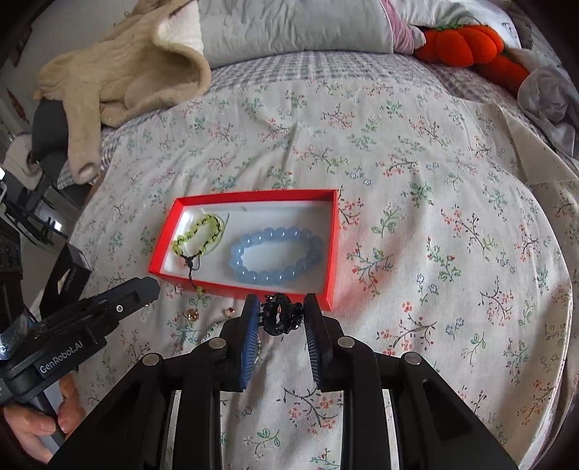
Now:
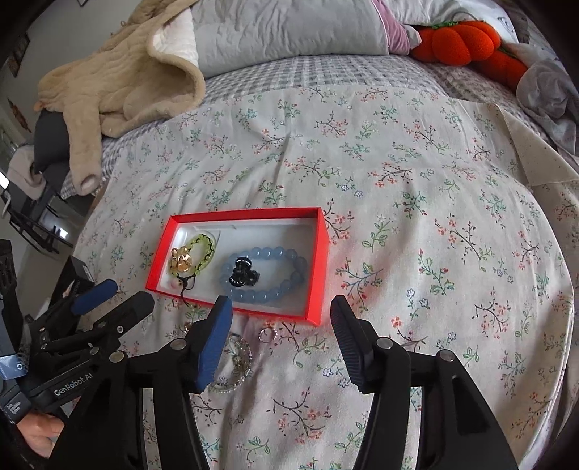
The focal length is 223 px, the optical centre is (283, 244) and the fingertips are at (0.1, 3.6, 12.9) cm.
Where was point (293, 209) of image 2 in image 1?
[308, 191]
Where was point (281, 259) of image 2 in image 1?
[296, 239]
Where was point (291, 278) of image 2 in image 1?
[308, 257]
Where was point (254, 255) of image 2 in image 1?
[267, 236]
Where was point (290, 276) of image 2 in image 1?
[306, 255]
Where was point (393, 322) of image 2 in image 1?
[404, 307]
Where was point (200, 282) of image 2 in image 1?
[208, 264]
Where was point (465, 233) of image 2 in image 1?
[469, 224]
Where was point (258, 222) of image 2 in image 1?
[271, 203]
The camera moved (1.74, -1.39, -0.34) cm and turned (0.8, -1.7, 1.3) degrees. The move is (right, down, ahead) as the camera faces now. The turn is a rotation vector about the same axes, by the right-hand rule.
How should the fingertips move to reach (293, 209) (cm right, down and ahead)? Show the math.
Match in image 1: (308, 191)
Lens distortion: small
Corrected for the turn = (308, 191) rotated by (-0.8, 1.7, -1.3) degrees = (313, 193)
Shift in x = 313 - 293 = 20 px
Pixels from centre = 313 - 283 = 30 px
Depth = (focal length * move right - pixels from centre * move ahead) / shift = (223 * 1.74 - 30 * (-0.34)) / 20 = (388.02 - (-10.2)) / 20 = 398.22 / 20 = 19.9 cm
Right of the camera = (x - centre x) * depth / focal length = (293 - 283) * 19.9 / 223 = 0.9 cm
Down from the camera = (y - centre y) * depth / focal length = (209 - 244) * 19.9 / 223 = -3.1 cm
Offset = (right, down, depth) - fingertips = (0.9, -3.1, 19.9) - (0.1, 3.6, 12.9) = (0.8, -6.7, 7.0) cm
Between the fingers? no
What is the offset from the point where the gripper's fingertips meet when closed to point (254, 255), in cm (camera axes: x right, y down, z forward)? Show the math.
Match in image 1: (267, 236)
Lens distortion: small
Corrected for the turn = (267, 236) rotated by (-0.8, 1.7, -1.3) degrees = (274, 239)
Shift in x = 274 - 254 = 20 px
Pixels from centre = 274 - 283 = -9 px
Depth = (focal length * move right - pixels from centre * move ahead) / shift = (223 * 1.74 - (-9) * (-0.34)) / 20 = (388.02 - 3.06) / 20 = 384.96 / 20 = 19.2 cm
Right of the camera = (x - centre x) * depth / focal length = (254 - 283) * 19.2 / 223 = -2.5 cm
Down from the camera = (y - centre y) * depth / focal length = (255 - 244) * 19.2 / 223 = 0.9 cm
Offset = (right, down, depth) - fingertips = (-2.5, 0.9, 19.2) - (0.1, 3.6, 12.9) = (-2.6, -2.7, 6.3) cm
Between the fingers? no
